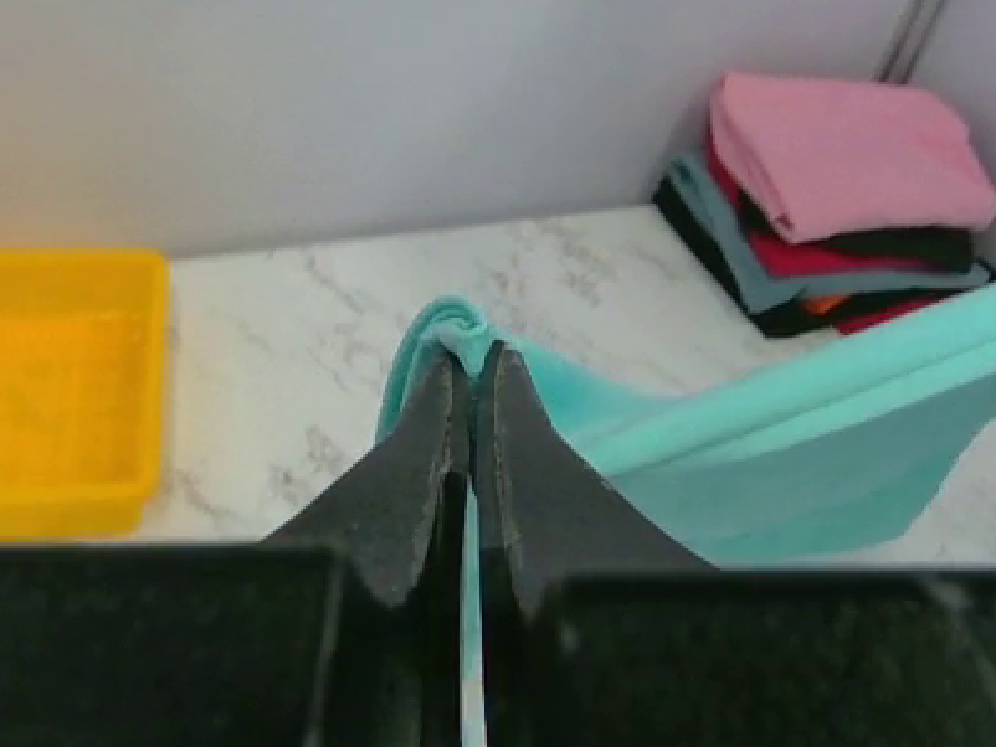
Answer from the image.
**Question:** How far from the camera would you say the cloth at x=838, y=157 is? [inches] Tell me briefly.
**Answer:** Maybe 36.9 in.

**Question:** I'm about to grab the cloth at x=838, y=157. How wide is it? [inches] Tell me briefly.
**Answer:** That'd be about 10.4 in.

